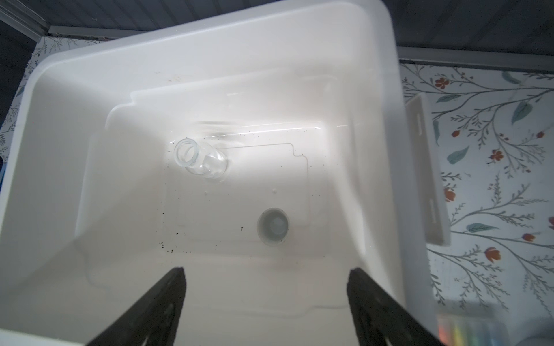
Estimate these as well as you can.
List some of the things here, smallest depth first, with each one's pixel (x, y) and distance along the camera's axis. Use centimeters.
1. clear glass bottle: [199, 158], 24.6 cm
2. white plastic bin: [262, 153], 30.4 cm

